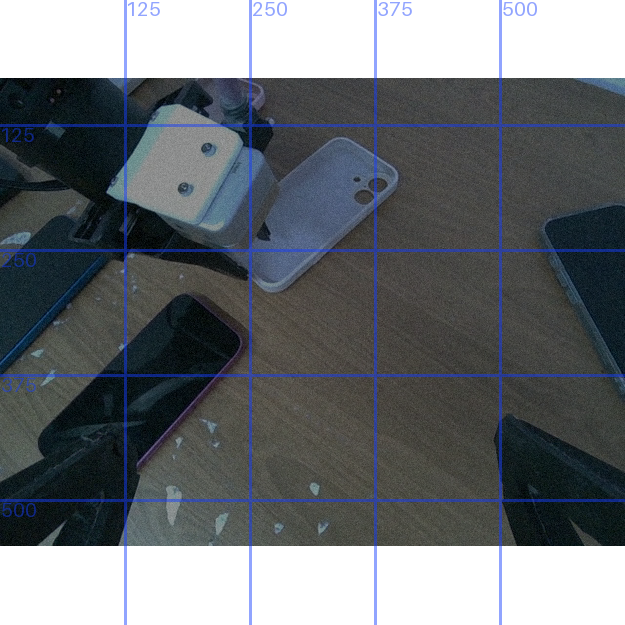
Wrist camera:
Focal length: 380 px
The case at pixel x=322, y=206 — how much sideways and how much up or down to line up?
right by 0.7 cm / up by 1.1 cm
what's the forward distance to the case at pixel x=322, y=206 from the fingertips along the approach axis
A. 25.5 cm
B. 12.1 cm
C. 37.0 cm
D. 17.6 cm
A
